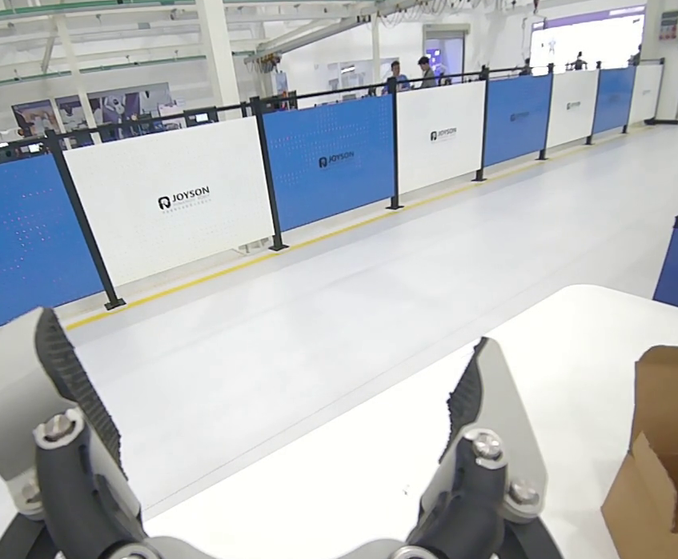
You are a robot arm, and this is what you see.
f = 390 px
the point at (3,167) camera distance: 2.0 m.
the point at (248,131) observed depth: 2.9 m.
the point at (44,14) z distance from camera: 4.9 m.
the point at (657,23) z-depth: 5.5 m.
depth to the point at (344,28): 6.4 m.
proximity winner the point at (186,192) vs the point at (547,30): The point at (186,192).
